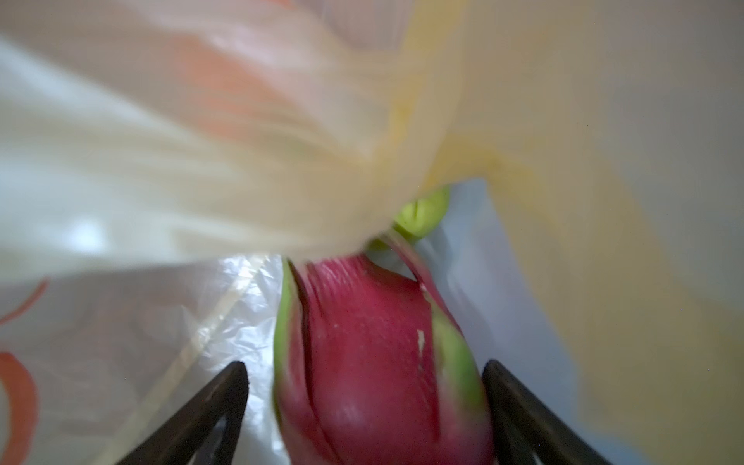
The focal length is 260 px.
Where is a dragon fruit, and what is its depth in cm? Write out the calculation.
Position in the image: (363, 341)
Opposite edges: (274, 350), (469, 350)
Apparent size = 469 - 274 = 195 px
True size ≈ 6.6 cm
Distance = focal length · true size / apparent size = 260 · 6.6 / 195 = 8.8 cm
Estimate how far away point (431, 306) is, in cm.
9.3
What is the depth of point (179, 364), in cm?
14.2
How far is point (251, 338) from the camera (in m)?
0.149
